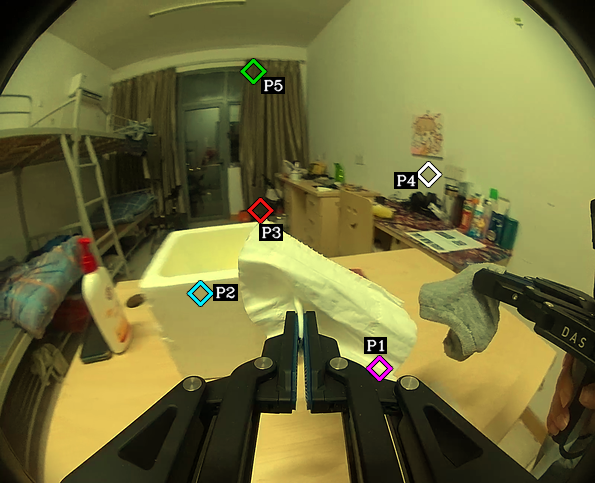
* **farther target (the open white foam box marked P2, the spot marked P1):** the open white foam box marked P2
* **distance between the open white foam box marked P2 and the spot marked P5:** 393.7 centimeters
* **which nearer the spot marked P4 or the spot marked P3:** the spot marked P4
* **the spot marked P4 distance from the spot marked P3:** 240.9 centimeters
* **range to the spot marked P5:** 267.1 centimeters
